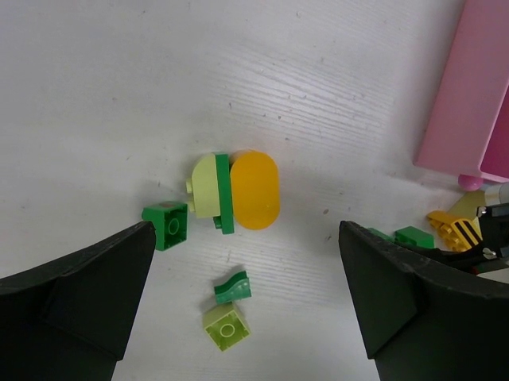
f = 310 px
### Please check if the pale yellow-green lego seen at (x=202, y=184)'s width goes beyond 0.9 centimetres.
yes

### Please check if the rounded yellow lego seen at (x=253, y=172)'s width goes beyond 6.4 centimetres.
no

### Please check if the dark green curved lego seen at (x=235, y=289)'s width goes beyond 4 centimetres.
no

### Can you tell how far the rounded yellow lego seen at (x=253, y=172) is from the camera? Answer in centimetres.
24.2 centimetres or so.

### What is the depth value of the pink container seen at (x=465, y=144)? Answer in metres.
Somewhere near 0.254 metres.

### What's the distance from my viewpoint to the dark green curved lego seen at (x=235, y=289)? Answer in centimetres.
I'd estimate 27.8 centimetres.

